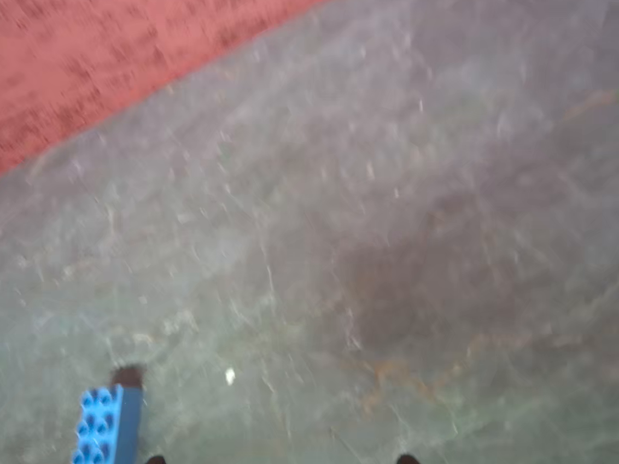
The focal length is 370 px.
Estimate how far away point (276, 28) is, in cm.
33.2
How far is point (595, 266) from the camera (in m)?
0.18
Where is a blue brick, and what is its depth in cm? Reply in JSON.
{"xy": [110, 421], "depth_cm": 23.4}
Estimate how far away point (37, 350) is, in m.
0.31
